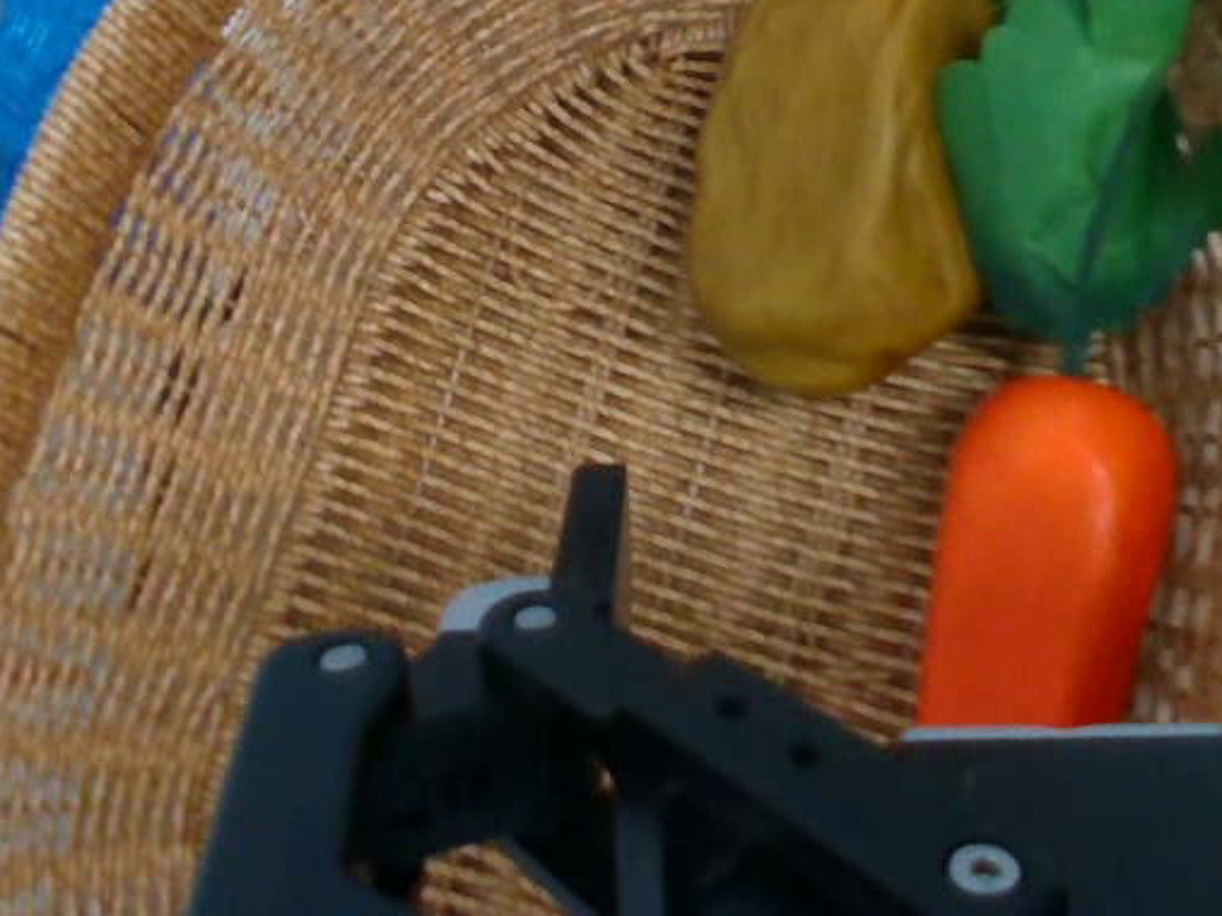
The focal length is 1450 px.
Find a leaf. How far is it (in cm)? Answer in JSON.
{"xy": [1088, 206], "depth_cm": 27.5}
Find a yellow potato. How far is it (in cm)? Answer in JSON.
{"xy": [832, 266], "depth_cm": 27.9}
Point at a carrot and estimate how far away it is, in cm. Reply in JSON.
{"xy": [1061, 488], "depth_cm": 26.4}
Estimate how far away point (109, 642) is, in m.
0.327
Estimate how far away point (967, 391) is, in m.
0.321
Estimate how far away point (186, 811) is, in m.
0.331
